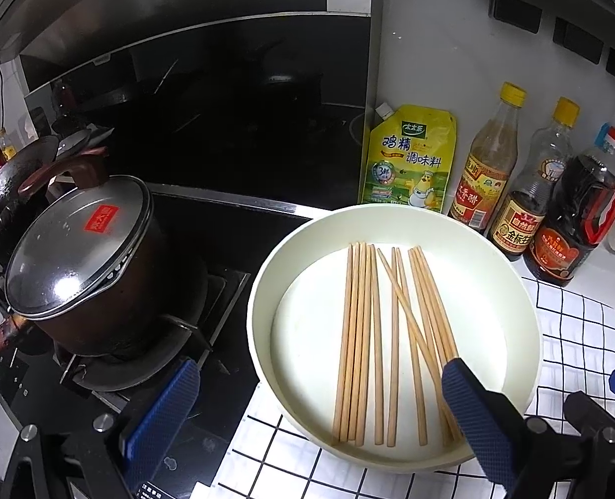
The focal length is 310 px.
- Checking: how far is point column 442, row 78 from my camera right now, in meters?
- Roughly 0.33 m.
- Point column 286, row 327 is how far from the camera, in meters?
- Roughly 0.31 m.
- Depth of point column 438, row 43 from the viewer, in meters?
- Roughly 0.30 m.
